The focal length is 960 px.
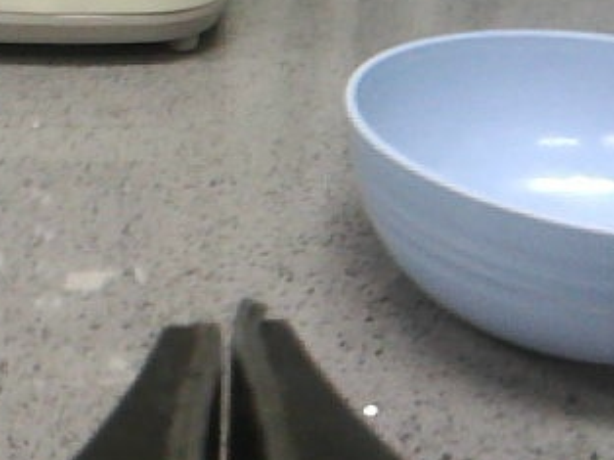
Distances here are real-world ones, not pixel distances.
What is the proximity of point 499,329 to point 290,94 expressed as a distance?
0.195 m

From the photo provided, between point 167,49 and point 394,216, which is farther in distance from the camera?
point 167,49

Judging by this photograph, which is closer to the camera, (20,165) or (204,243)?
(204,243)

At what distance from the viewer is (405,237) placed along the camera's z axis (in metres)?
0.240

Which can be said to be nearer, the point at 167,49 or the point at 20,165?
the point at 20,165

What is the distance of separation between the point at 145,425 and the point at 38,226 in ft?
0.742

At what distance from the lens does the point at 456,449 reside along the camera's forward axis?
0.227 m

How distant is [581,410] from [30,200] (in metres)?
0.182

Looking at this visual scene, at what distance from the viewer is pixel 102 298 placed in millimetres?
268

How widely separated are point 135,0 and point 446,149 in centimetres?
17.4

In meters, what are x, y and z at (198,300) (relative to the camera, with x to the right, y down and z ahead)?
(-0.031, 0.020, 0.271)

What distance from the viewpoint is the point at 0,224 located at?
30.2cm

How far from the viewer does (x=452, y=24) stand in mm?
508

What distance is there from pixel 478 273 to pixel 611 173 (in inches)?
4.38

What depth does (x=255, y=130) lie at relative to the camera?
0.376 metres

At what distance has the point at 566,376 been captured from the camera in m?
0.252

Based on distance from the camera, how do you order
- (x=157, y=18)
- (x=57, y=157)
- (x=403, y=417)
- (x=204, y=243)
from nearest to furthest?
(x=403, y=417) < (x=204, y=243) < (x=57, y=157) < (x=157, y=18)

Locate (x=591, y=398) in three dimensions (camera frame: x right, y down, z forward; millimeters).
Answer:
(69, 41, 246)

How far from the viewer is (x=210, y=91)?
1.347 feet

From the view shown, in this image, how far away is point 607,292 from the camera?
0.213 m

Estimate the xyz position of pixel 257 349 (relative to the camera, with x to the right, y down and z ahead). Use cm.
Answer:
(-0.5, 1.3, 10.5)

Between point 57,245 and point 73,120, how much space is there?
9.7 centimetres

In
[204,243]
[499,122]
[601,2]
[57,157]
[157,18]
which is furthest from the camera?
[601,2]
